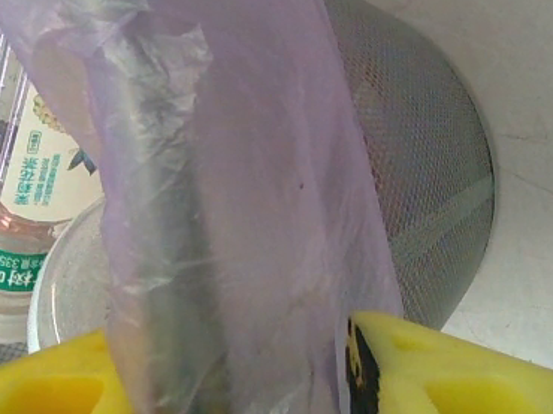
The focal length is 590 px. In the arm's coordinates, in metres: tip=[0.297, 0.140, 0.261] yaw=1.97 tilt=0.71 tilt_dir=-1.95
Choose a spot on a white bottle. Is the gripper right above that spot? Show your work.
White bottle: at (42, 196)
Spot straight below the gripper: (510, 192)
Offset right in the picture ≈ -0.122 m
Offset up in the picture ≈ 0.011 m
Picture right, in the arm's axes = (cos(yaw), sin(yaw)) = (cos(1.97), sin(1.97)) = (-0.389, 0.921)
Picture up, in the arm's axes = (-sin(yaw), cos(yaw)) = (-0.921, -0.389)
Move = offset right × picture right + offset up × picture up = -0.122 × (-0.389, 0.921) + 0.011 × (-0.921, -0.389) = (0.037, -0.117) m
Target = tip + move = (0.297, 0.140) + (0.037, -0.117) = (0.334, 0.023) m
Length of the move = √(0.037² + (-0.117)²) = 0.123 m
Lined up (within 0.02 m)? 0.123 ≥ 0.02, so no
